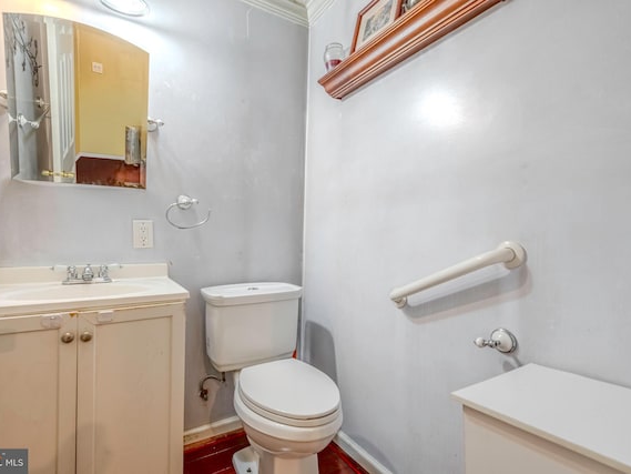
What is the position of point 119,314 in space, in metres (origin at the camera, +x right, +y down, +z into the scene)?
(-0.65, 0.26, 1.03)

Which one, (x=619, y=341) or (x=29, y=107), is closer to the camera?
(x=619, y=341)

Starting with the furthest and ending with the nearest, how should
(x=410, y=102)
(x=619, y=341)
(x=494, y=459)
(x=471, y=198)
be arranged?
(x=410, y=102) > (x=471, y=198) > (x=619, y=341) > (x=494, y=459)

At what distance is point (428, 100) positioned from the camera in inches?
47.0

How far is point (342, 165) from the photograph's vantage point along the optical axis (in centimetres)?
162

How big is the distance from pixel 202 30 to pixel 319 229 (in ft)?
3.85

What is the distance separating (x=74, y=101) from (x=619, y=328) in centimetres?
193

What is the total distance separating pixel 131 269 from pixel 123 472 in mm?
765

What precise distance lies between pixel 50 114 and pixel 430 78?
150 cm

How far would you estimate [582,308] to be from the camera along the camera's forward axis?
81cm

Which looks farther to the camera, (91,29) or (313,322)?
(313,322)

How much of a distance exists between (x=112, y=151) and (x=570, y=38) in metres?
1.64

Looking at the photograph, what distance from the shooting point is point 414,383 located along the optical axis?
1.22 meters

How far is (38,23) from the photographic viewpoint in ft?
3.95

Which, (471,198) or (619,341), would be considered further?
(471,198)

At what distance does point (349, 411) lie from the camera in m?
1.54

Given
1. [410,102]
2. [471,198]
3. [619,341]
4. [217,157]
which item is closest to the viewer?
[619,341]

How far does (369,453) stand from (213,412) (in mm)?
806

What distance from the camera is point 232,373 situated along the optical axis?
1.69 meters

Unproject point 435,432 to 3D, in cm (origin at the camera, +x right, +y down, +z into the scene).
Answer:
(42, 68, 113)

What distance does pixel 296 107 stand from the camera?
6.19 feet

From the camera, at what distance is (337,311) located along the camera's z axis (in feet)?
5.38

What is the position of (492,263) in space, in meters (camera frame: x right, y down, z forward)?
(0.50, 0.08, 0.93)
